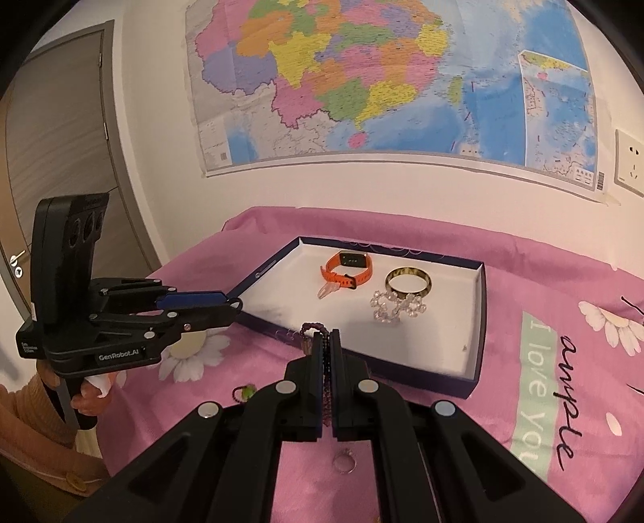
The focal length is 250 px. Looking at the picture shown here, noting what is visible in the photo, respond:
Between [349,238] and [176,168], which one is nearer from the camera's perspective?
[349,238]

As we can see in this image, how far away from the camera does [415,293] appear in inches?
11.30

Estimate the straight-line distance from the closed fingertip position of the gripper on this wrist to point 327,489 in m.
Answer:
0.121

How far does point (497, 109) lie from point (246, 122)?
1.660ft

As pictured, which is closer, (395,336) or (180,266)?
(395,336)

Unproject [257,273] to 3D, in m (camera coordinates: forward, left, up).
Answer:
(0.350, 0.095, 0.007)

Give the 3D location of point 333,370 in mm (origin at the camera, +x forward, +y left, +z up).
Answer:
(91, -4, -36)

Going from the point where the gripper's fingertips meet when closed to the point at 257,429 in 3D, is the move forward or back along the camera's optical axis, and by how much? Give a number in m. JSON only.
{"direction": "back", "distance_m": 0.073}

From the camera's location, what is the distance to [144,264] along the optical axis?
45.27 inches

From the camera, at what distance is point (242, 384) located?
22.7 cm

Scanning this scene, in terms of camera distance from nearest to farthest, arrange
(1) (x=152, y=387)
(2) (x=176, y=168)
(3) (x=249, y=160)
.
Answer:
(1) (x=152, y=387) → (3) (x=249, y=160) → (2) (x=176, y=168)

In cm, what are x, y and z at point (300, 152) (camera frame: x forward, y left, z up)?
(45.0, 4.7, 25.4)

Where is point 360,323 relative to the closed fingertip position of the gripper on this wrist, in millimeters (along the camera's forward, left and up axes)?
(147, -41, -15)

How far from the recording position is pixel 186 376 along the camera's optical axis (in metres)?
0.238

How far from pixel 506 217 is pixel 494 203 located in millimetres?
30

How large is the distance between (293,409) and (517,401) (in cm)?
21.5

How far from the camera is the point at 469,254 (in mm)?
347

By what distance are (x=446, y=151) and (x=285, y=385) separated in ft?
1.254

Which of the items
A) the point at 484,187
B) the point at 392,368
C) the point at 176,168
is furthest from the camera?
the point at 176,168

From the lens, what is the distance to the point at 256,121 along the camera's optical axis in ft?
1.494

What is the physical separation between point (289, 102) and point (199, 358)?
47.0cm

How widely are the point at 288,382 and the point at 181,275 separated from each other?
458mm

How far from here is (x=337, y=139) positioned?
393 mm

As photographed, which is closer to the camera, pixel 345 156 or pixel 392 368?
pixel 392 368

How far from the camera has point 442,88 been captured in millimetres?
249

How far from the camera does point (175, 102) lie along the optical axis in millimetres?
548

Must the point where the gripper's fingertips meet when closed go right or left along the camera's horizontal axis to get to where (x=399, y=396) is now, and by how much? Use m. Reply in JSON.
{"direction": "right", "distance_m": 0.024}
